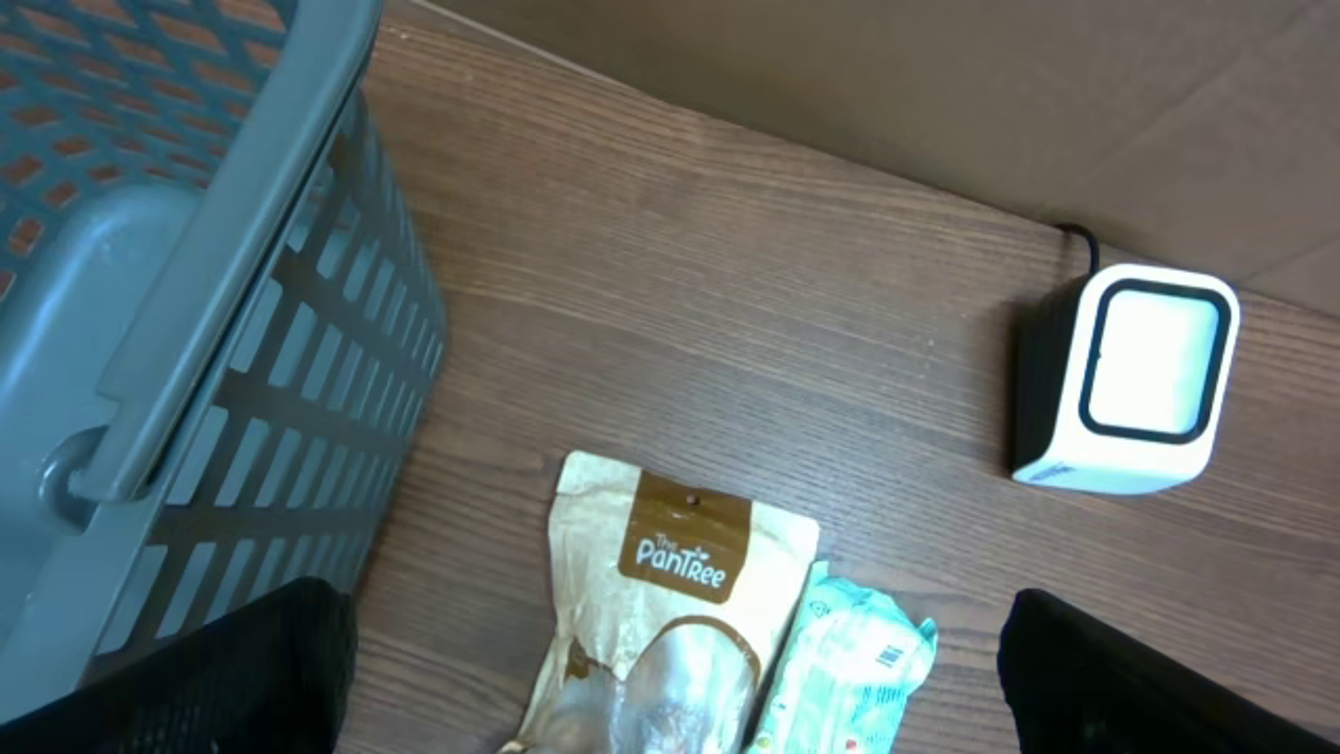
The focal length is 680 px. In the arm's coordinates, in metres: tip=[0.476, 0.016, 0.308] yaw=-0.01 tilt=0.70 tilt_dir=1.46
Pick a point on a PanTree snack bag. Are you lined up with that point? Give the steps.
PanTree snack bag: at (681, 558)
Where the gripper would land if it went straight down: (623, 566)
Offset right in the image: about 0.031 m
Offset up in the image: about 0.004 m
Image right, in the arm's axes = (cos(yaw), sin(yaw)) = (cos(-0.01), sin(-0.01)) = (1.000, -0.010)
Image up, in the arm's axes = (-sin(yaw), cos(yaw)) = (0.010, 1.000)
Move = offset right * image right + offset up * image up = 0.031 * (1.000, -0.010) + 0.004 * (0.010, 1.000) = (0.031, 0.004) m
Target = tip + move = (0.476, 0.016) + (0.031, 0.004) = (0.507, 0.020) m
Length of the move = sqrt(0.031^2 + 0.004^2) = 0.031 m
Lined up (within 0.02 m)? 0.031 >= 0.02, so no
